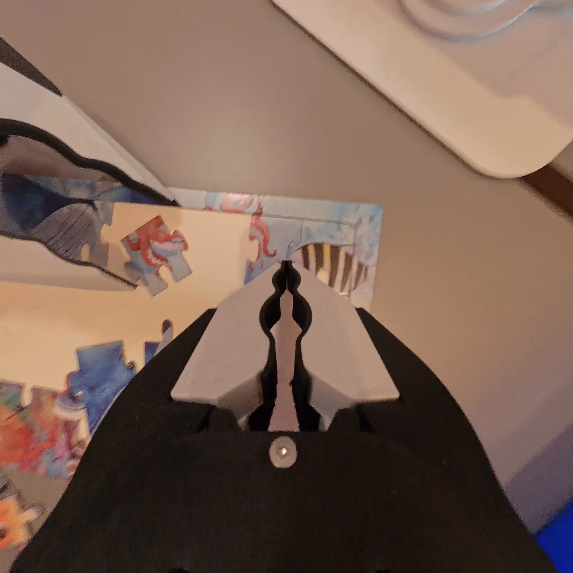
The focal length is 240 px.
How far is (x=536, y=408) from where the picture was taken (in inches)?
5.54

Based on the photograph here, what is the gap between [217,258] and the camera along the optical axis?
0.535 feet

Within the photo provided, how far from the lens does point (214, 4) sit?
0.166 m

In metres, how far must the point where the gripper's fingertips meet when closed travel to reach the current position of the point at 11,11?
0.284

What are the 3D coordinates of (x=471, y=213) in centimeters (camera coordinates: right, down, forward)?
(11.3, -4.5, 14.7)

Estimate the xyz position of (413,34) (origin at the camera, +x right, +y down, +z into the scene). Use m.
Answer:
(0.079, -0.157, 0.150)

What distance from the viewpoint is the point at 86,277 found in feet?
0.417

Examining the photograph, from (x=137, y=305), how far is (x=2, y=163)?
151 millimetres

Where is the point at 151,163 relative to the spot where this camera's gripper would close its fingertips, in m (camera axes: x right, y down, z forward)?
(-0.096, -0.071, 0.017)

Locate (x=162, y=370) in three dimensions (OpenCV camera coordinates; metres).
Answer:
(-0.036, 0.025, 0.070)

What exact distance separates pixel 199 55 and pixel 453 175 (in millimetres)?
189

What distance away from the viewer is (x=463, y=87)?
0.480 feet

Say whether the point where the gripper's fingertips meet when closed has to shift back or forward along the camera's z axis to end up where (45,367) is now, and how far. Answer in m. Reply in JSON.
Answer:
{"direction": "forward", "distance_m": 0.023}

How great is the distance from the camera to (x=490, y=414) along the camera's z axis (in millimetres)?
143

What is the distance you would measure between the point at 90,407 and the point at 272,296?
172mm

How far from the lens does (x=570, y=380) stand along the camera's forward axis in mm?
139

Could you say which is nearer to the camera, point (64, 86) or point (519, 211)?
point (519, 211)

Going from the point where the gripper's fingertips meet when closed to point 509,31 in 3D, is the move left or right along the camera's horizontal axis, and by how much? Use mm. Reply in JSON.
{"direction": "right", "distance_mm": 133}

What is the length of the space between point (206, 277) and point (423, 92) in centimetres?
18.1

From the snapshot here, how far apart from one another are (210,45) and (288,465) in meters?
0.240

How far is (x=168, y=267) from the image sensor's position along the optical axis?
0.167m

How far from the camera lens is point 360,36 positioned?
15.3 cm

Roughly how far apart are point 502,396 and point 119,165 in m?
0.256

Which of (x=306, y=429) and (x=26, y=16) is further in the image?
(x=26, y=16)

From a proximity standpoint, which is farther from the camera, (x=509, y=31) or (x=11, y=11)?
(x=11, y=11)
